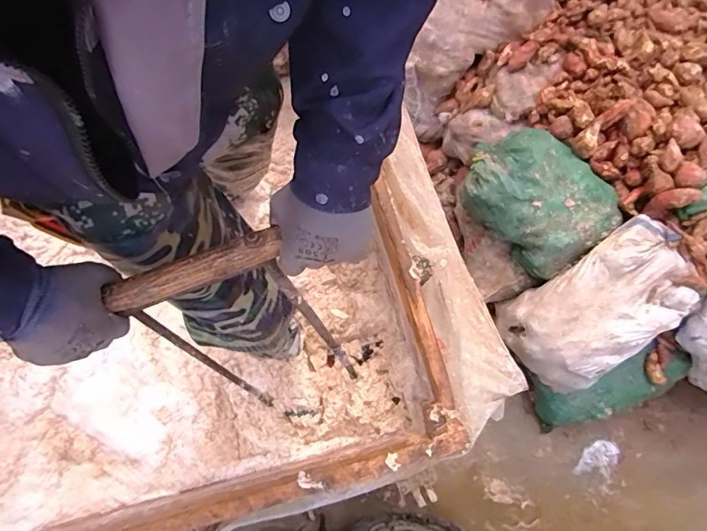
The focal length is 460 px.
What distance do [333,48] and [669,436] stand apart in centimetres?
259.3

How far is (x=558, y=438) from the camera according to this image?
2.14 metres

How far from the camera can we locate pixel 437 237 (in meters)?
0.99

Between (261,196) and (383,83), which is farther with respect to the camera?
(261,196)

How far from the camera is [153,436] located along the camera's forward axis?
39.67 inches

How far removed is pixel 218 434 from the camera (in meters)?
1.01

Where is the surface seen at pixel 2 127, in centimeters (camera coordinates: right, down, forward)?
(-16.7, -6.5, 21.7)

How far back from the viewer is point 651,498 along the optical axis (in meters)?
2.18

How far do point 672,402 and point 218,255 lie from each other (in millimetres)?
2474

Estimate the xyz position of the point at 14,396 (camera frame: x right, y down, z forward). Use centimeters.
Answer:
(-79.7, 30.7, 107.5)

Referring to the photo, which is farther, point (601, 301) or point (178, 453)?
point (601, 301)

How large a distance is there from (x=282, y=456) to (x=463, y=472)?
138.8 centimetres

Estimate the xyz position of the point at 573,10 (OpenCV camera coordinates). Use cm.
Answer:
(102.6, -118.7, 213.2)

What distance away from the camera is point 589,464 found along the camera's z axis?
2.14 meters

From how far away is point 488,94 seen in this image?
2.07 meters

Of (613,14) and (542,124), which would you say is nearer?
(542,124)

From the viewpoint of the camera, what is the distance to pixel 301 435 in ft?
3.29

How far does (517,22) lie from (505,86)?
1.067ft

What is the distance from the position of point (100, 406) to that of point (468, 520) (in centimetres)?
171.2

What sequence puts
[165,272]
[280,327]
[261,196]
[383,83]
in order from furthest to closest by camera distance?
[261,196] > [280,327] > [165,272] > [383,83]

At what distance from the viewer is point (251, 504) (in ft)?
2.60

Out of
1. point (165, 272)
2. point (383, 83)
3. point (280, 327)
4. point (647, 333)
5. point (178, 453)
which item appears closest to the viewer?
point (383, 83)

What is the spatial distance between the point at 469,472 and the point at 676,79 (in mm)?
1938
